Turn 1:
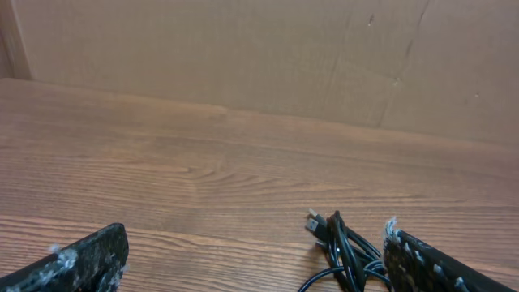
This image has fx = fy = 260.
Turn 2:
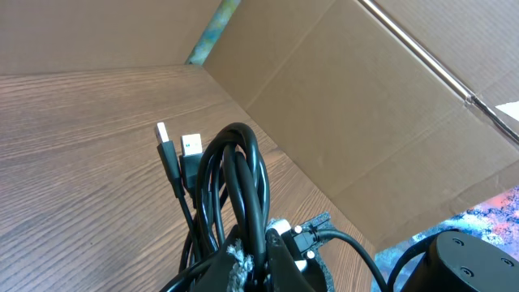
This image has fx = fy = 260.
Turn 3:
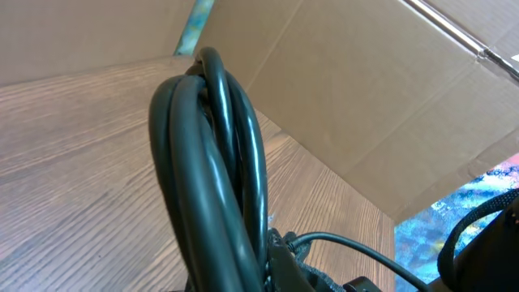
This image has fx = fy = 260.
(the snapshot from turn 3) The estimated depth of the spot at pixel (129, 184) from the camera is 41.9cm.
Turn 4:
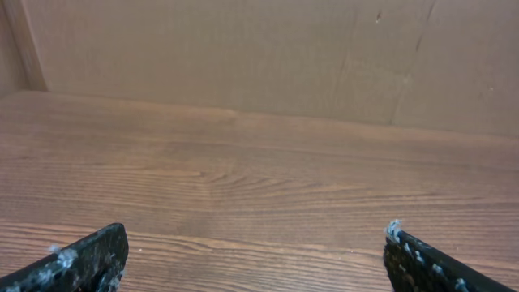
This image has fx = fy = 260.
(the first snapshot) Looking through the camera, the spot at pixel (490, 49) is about 54.6cm away.
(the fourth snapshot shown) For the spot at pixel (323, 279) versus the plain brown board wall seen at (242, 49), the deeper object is the plain brown board wall seen at (242, 49).
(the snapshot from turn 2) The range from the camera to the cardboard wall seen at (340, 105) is 69.5cm.
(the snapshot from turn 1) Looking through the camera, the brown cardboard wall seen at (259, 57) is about 56.0cm away.
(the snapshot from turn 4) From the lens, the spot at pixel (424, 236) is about 32.9cm away.
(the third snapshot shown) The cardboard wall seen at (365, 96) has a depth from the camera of 64.8cm.
